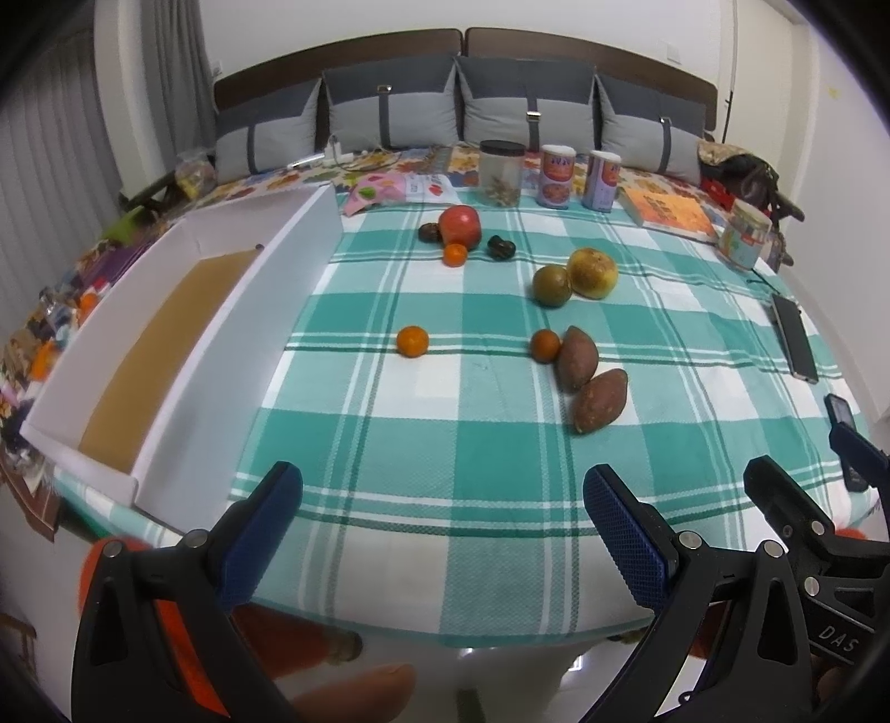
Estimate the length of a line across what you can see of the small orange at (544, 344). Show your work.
Physical size ≈ 3.3 cm
Opposite edges: (536, 361), (552, 331)
Size in pixels = √((552 − 536)² + (361 − 331)²) = 34 px
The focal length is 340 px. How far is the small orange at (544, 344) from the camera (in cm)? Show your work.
Depth = focal length × physical size ÷ size in pixels = 340 × 3.3 ÷ 34 = 33.0 cm
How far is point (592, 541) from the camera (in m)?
0.212
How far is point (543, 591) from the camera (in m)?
0.193
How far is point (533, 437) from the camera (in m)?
0.274
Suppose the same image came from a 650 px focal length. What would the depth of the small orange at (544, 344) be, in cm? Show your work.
Depth = focal length × physical size ÷ size in pixels = 650 × 3.3 ÷ 34 = 63.1 cm
